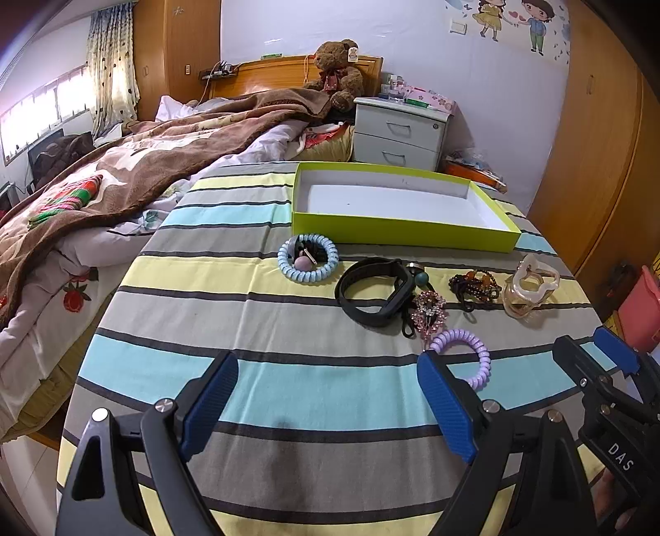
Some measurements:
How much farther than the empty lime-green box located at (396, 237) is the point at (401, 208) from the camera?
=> Approx. 6.2 cm
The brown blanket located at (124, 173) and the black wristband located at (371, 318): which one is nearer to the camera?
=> The black wristband
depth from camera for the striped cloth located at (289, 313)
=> Approx. 18.9 cm
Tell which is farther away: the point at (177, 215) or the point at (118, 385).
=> The point at (177, 215)
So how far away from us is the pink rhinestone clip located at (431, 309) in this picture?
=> Approx. 18.7 cm
